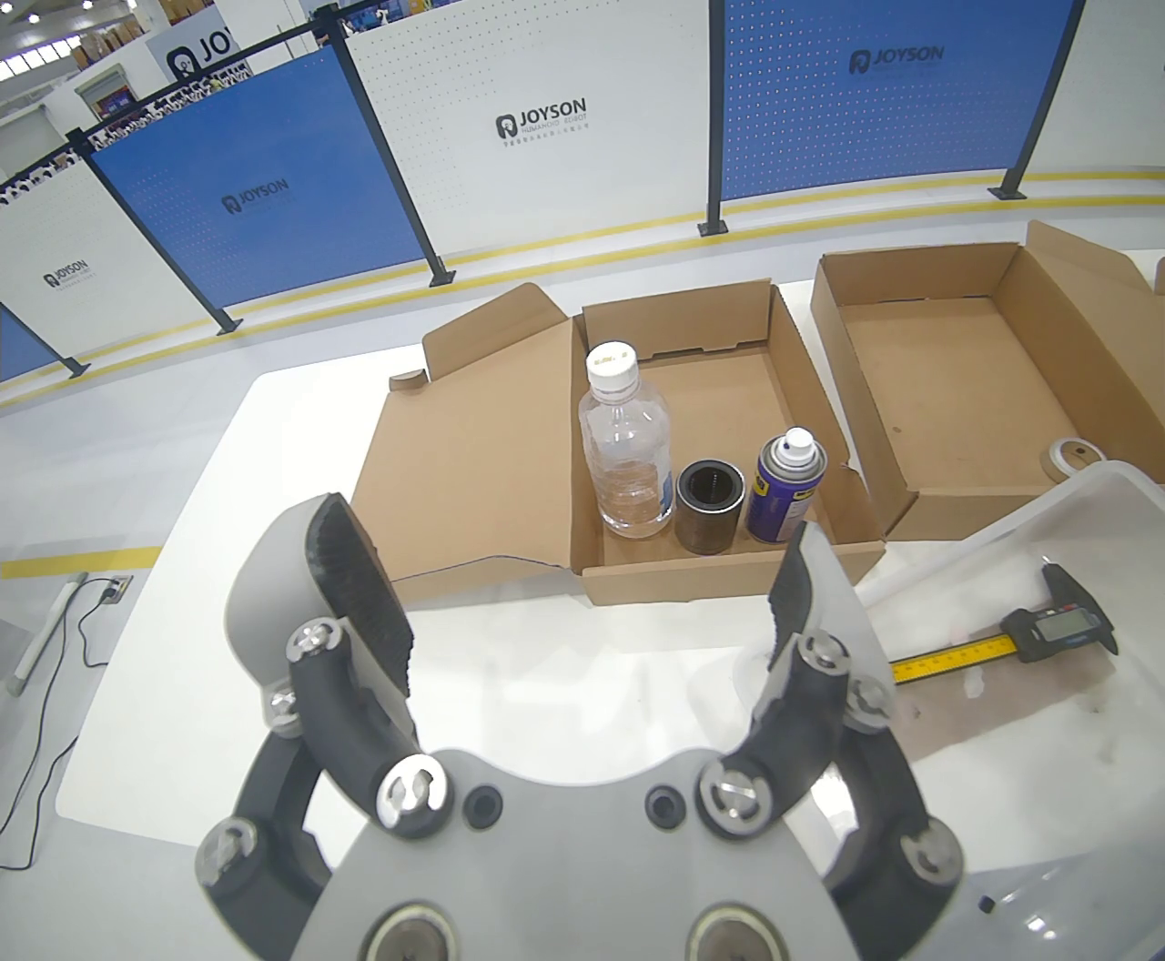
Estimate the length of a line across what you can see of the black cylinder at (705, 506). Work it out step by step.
Actual span ≈ 4.5 cm
Edges: (677, 505), (740, 509)
Apparent span = sqrt((740 - 677)^2 + (509 - 505)^2) = 63 px
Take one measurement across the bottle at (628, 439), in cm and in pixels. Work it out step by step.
Actual span ≈ 6.1 cm
Edges: (583, 446), (669, 433)
Apparent span = sqrt((669 - 583)^2 + (446 - 433)^2) = 87 px
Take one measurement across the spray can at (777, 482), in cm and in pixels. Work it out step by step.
Actual span ≈ 4.1 cm
Edges: (757, 473), (811, 498)
Apparent span = sqrt((811 - 757)^2 + (498 - 473)^2) = 60 px
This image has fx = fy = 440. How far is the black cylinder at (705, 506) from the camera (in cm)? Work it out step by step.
Distance from the camera = focal length * actual span / apparent span = 440 * 4.5 / 63 = 31.4 cm
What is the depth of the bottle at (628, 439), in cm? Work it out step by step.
Distance from the camera = focal length * actual span / apparent span = 440 * 6.1 / 87 = 30.9 cm
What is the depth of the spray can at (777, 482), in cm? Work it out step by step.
Distance from the camera = focal length * actual span / apparent span = 440 * 4.1 / 60 = 30.1 cm
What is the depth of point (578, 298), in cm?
205.8
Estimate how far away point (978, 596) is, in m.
0.312
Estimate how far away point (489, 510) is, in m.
0.381
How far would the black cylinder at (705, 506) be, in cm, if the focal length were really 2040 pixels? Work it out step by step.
Distance from the camera = focal length * actual span / apparent span = 2040 * 4.5 / 63 = 145.7 cm
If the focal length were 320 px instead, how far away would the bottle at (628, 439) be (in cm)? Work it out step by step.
Distance from the camera = focal length * actual span / apparent span = 320 * 6.1 / 87 = 22.4 cm
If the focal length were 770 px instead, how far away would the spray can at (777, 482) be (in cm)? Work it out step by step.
Distance from the camera = focal length * actual span / apparent span = 770 * 4.1 / 60 = 52.6 cm
